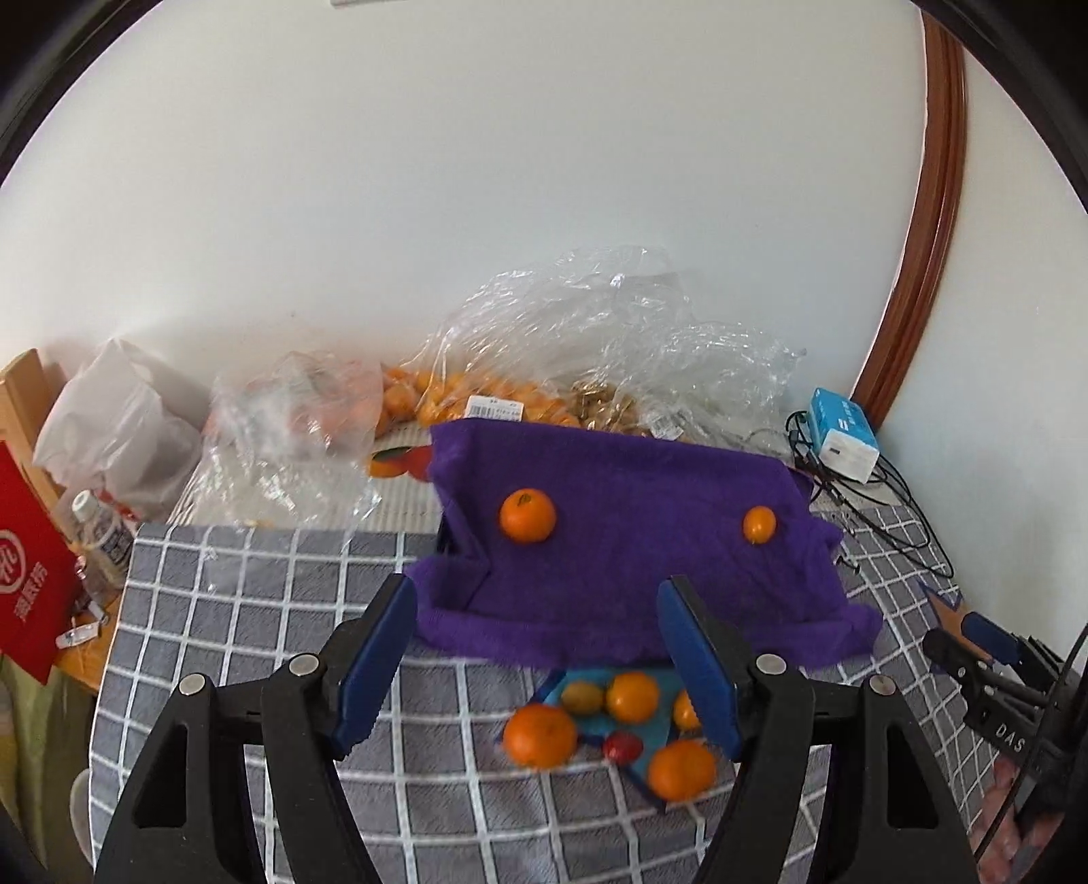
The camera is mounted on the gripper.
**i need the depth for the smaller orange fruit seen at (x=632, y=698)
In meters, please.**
0.216

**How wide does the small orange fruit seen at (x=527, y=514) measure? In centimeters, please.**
4.2

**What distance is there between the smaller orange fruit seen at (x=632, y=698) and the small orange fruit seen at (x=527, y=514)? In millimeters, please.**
148

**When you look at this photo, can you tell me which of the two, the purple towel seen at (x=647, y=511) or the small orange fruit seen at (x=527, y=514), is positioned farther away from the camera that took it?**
purple towel

